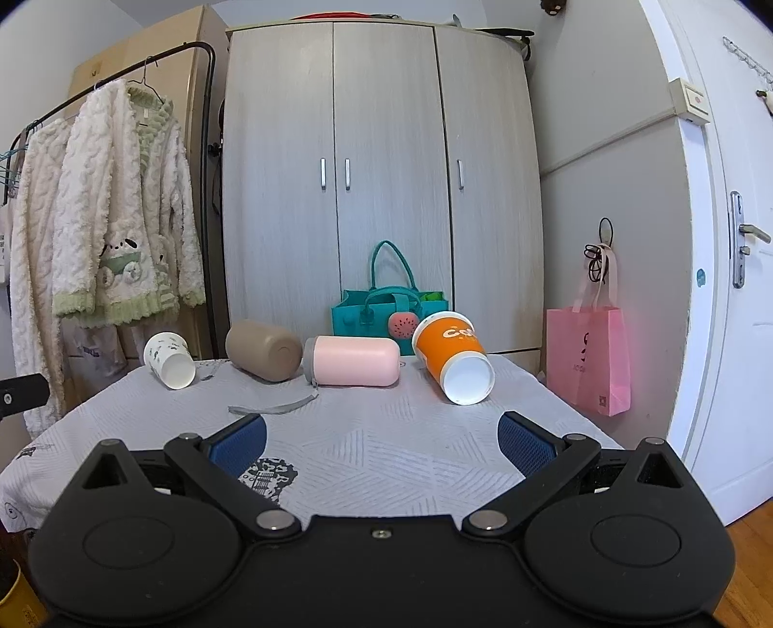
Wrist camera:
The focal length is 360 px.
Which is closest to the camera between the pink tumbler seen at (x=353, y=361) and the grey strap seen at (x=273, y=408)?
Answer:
The grey strap
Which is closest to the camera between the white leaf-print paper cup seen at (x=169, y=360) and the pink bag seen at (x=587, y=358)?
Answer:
The white leaf-print paper cup
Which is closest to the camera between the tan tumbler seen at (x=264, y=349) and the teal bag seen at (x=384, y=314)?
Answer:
The tan tumbler
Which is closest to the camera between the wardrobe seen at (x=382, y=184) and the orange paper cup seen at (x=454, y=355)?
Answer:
The orange paper cup
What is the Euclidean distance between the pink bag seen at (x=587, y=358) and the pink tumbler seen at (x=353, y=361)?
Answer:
Approximately 69.8cm
